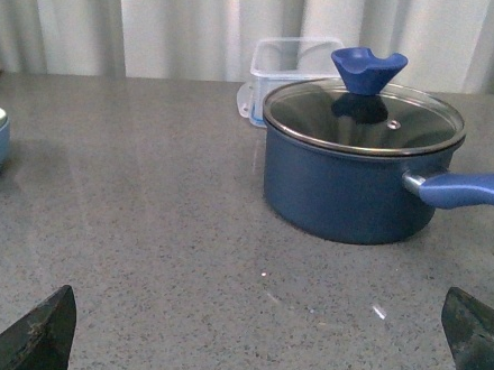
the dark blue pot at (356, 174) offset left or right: 0.10 meters right
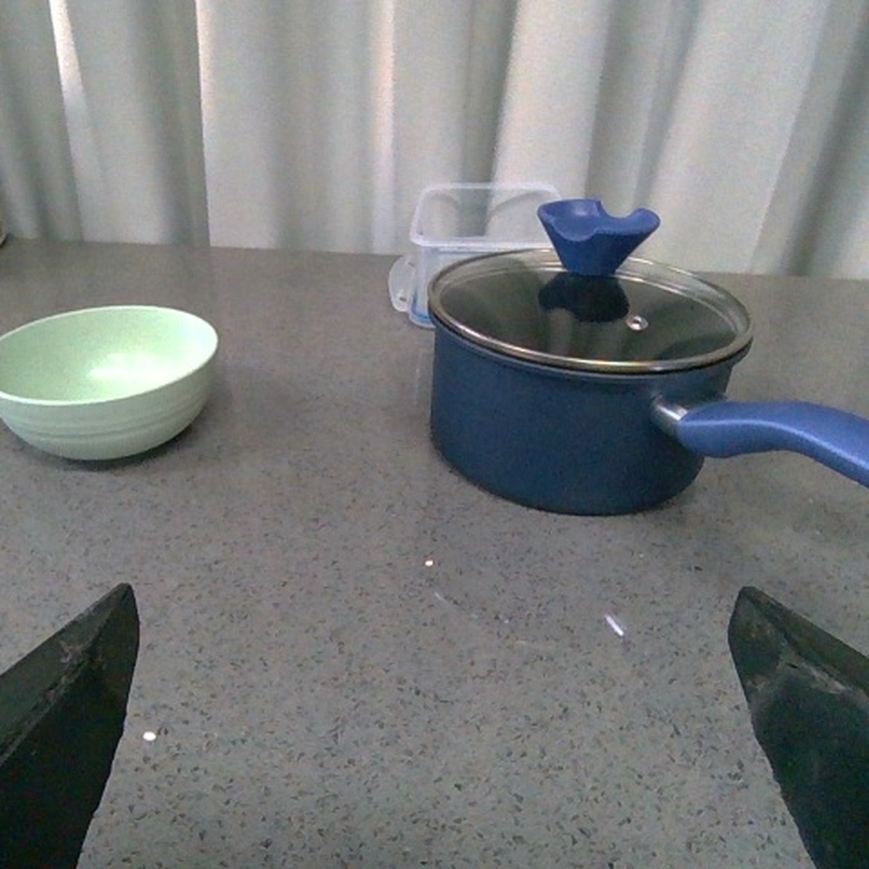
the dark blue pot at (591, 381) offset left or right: 0.10 meters right
